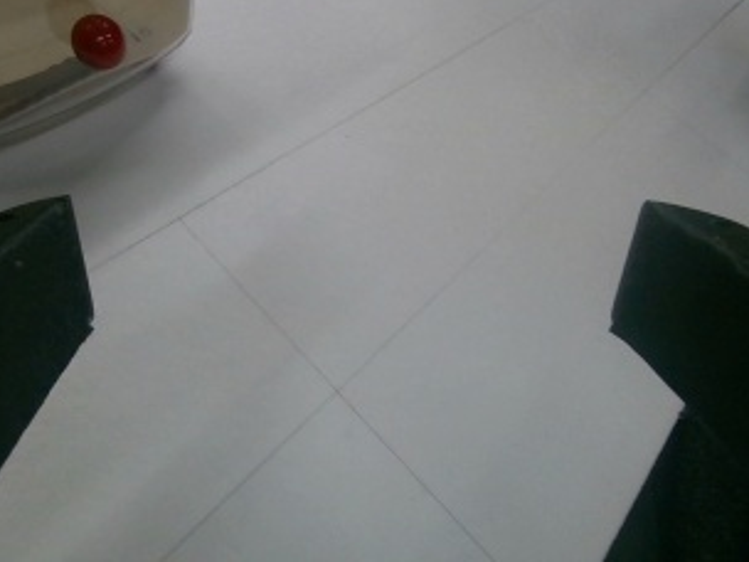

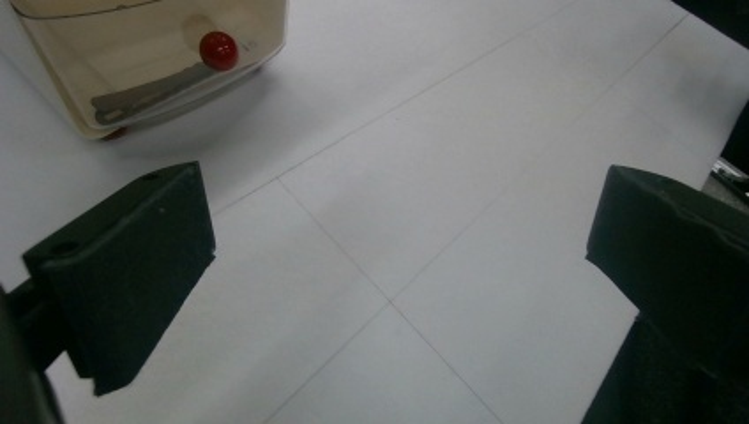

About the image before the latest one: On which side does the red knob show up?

left

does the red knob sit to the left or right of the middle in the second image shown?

left

